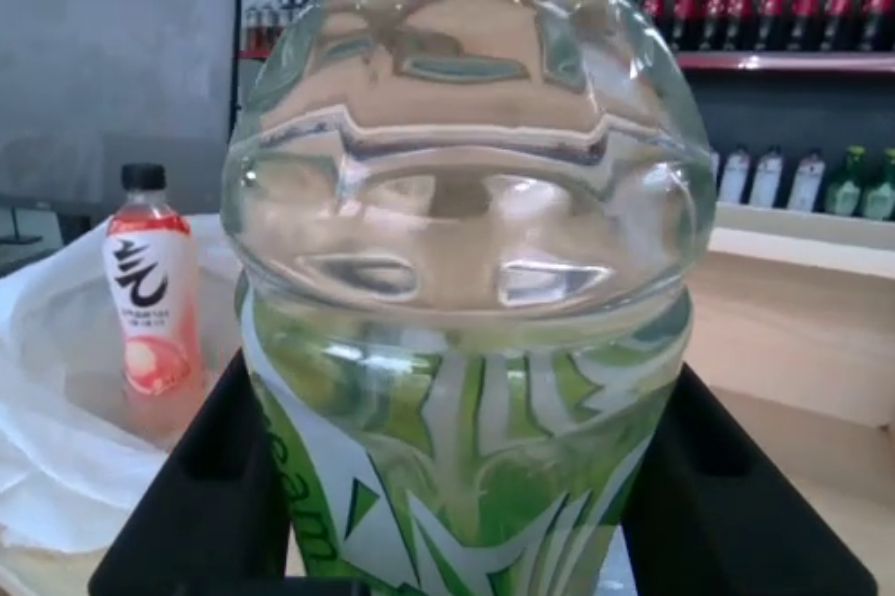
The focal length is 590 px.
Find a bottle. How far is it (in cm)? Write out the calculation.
Location: (148, 249)
Endpoints: (117, 311), (197, 298)
Apparent span = sqrt((197 - 117)^2 + (311 - 298)^2) = 81 px
Physical span: about 5.8 cm
Distance from the camera = focal length * physical span / apparent span = 590 * 5.8 / 81 = 42.2 cm
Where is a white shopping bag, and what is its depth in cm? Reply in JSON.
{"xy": [53, 474], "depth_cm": 38.4}
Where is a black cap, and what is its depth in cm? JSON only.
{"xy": [144, 173], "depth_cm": 42.6}
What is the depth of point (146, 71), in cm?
71.6
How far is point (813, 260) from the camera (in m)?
0.468
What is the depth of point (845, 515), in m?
0.408
